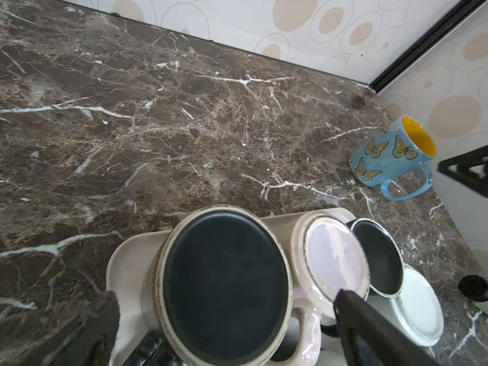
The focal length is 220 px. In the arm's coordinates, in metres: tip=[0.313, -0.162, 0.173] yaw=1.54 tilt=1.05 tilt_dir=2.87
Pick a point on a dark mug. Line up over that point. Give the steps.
Dark mug: pixel (222, 289)
Going straight down, the gripper lands at: (194, 312)
Error right in the picture ≈ 0.020 m
Error up in the picture ≈ 0.013 m
Picture right, in the arm's axes = (cos(yaw), sin(yaw)) = (cos(1.54), sin(1.54)) = (0.031, 1.000)
Picture up, in the arm's axes = (-sin(yaw), cos(yaw)) = (-1.000, 0.031)
Move = error right * picture right + error up * picture up = 0.020 * (0.031, 1.000) + 0.013 * (-1.000, 0.031) = (-0.012, 0.020) m
Target = tip + move = (0.313, -0.162) + (-0.012, 0.020) = (0.301, -0.142) m
Distance to move = sqrt((-0.012)^2 + 0.020^2) = 0.023 m
Lined up before the move (within 0.02 m)? 0.023 >= 0.02, so no
